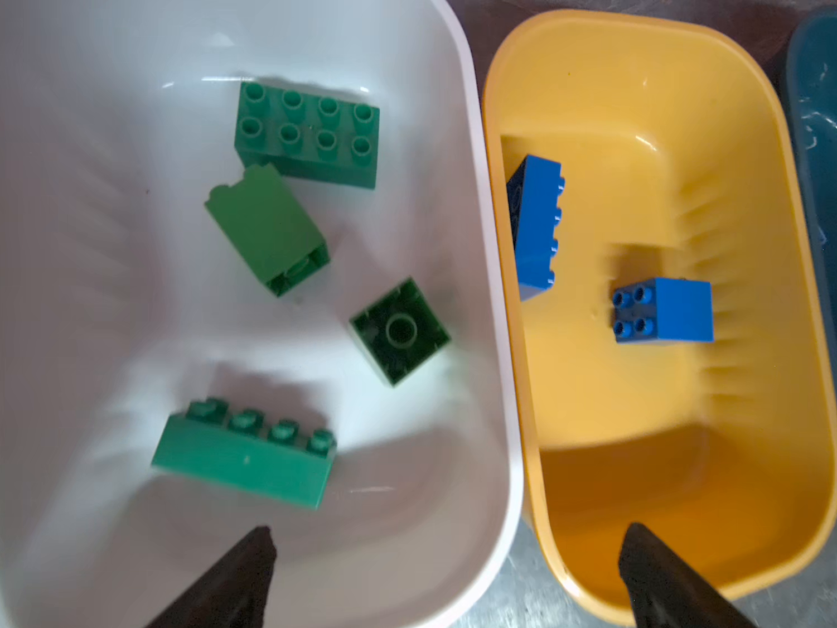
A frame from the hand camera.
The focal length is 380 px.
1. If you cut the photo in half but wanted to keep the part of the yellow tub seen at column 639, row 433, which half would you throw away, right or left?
Left.
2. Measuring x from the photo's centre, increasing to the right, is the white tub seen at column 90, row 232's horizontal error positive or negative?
Negative.
